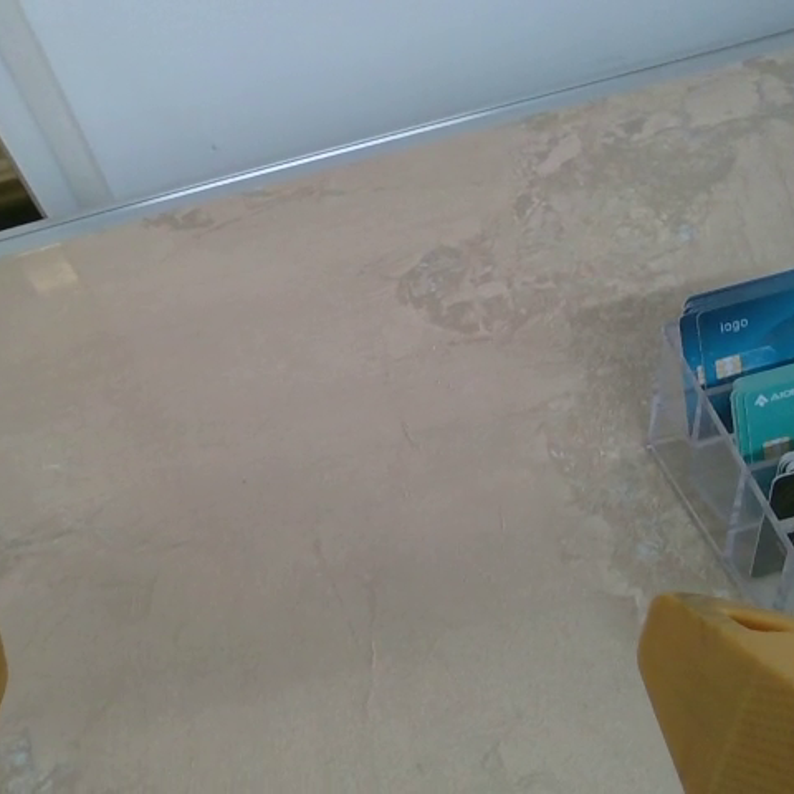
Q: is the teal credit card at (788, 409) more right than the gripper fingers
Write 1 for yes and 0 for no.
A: 1
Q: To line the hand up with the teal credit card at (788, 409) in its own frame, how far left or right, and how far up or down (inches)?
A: Right by 7.4 in / down by 1.8 in.
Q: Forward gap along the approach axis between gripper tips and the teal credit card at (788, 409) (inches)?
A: 6.2 in.
